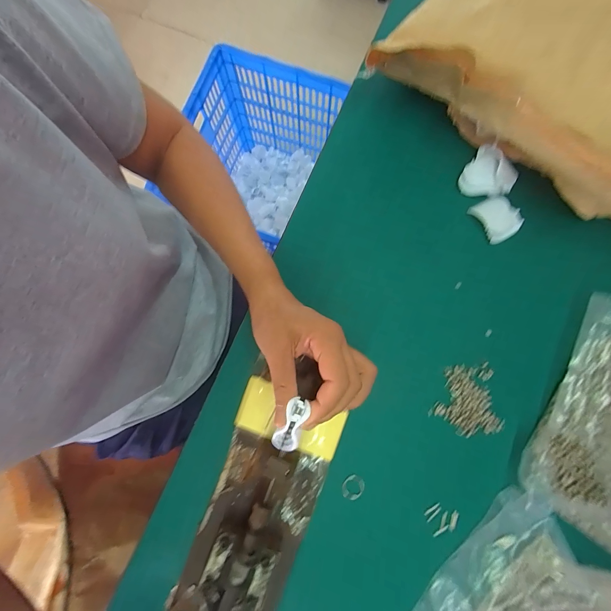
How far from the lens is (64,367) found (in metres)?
0.214

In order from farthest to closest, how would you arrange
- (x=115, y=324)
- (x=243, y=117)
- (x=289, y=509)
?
(x=243, y=117) > (x=289, y=509) > (x=115, y=324)

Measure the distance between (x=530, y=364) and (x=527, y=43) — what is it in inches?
13.76

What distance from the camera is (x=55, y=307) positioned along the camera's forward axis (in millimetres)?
198

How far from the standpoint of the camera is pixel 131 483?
0.534 metres

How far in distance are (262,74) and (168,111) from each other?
0.645 meters

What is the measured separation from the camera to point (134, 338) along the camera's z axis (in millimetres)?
291

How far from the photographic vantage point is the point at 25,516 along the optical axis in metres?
0.400

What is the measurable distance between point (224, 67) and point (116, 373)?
887mm

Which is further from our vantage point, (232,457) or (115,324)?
(232,457)

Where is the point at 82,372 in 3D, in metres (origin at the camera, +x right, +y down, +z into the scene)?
(-0.171, 0.052, 0.228)

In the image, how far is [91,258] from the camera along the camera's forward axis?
20.8 centimetres

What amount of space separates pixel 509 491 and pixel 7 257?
0.451 meters

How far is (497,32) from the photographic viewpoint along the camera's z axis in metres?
0.297

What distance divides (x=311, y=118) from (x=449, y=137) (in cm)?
66.3

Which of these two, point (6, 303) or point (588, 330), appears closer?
point (6, 303)

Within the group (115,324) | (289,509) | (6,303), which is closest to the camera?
(6,303)

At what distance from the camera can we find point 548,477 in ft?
0.983

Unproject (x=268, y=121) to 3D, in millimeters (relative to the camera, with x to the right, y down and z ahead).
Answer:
(-120, -595, 961)

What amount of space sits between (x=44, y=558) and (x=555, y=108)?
0.830 metres

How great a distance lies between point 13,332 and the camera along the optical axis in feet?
0.597

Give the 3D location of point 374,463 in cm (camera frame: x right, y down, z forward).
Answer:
(9.2, 21.2, 39.9)
